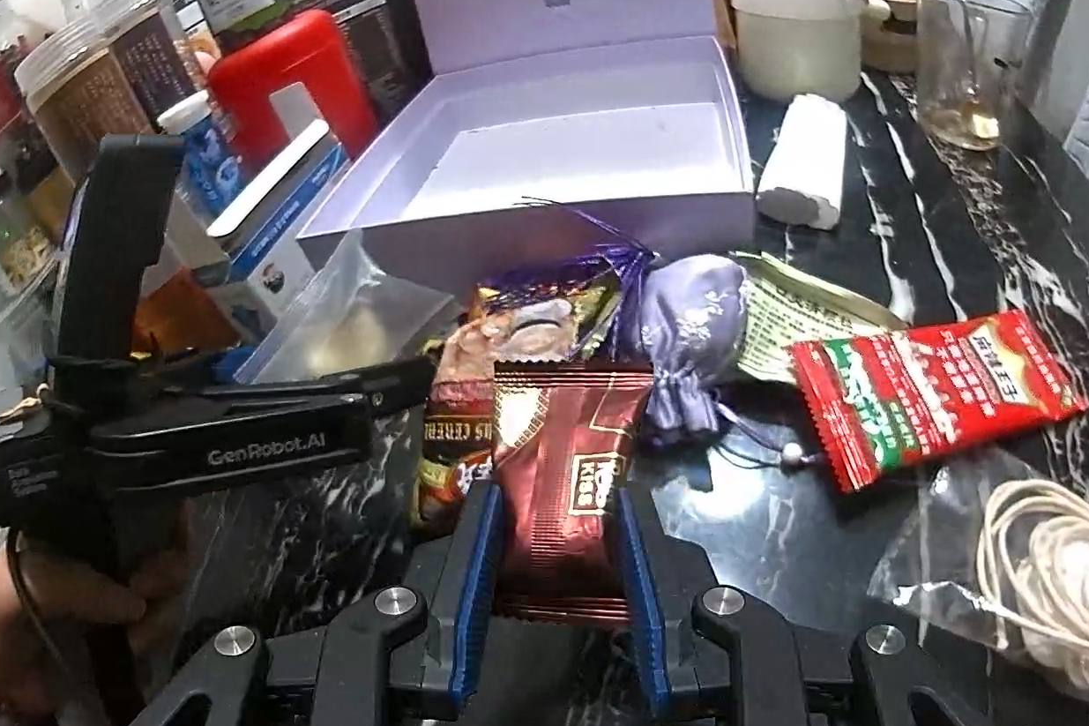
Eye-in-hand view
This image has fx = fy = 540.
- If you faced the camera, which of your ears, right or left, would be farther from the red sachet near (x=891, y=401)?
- right
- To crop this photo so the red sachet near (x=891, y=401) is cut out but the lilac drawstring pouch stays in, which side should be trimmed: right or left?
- right
